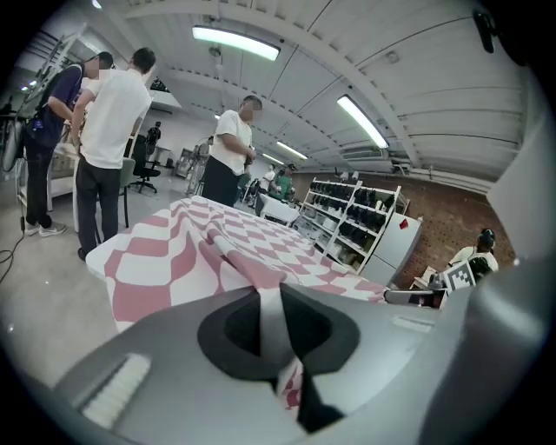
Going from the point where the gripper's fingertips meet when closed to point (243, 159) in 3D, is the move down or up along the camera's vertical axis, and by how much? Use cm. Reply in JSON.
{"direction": "up", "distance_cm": 66.5}

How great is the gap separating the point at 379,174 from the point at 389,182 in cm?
41.8

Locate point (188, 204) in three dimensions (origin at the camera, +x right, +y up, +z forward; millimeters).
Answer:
(-373, 70, 523)

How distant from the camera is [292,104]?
94.27 inches

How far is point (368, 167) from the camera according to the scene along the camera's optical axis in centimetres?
308.6

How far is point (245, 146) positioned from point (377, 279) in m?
2.83

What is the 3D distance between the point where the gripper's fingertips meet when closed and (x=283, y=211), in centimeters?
218.4

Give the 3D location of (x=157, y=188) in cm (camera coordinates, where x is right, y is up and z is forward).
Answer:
(-303.0, 85.2, 273.5)

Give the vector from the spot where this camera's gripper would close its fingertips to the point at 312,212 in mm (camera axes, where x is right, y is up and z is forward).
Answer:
(1297, 321, 4137)

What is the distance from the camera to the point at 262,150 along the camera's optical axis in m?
5.55

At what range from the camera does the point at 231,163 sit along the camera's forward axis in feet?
3.76

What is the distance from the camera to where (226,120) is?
0.96 m

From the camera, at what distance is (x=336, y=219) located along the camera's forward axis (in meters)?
3.33

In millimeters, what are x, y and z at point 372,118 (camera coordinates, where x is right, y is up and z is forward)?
(1821, 1876, 1696)

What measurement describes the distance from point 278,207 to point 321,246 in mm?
1897

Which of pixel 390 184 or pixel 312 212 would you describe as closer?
pixel 390 184

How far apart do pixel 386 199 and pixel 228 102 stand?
4.79 metres

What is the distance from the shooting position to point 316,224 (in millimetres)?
3736

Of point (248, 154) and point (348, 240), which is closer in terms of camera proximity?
point (248, 154)

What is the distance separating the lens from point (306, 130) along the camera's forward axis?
315.6 cm

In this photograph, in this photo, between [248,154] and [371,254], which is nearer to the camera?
[248,154]

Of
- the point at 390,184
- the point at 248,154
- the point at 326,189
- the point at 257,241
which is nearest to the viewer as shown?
the point at 257,241

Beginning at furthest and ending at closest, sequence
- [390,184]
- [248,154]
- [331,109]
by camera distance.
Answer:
[390,184], [331,109], [248,154]

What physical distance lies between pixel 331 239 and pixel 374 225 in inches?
43.17

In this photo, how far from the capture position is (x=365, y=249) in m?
2.33

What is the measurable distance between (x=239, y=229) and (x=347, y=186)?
136.67 inches

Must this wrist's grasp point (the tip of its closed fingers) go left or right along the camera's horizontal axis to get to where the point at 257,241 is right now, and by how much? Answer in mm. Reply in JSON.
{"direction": "left", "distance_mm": 67}
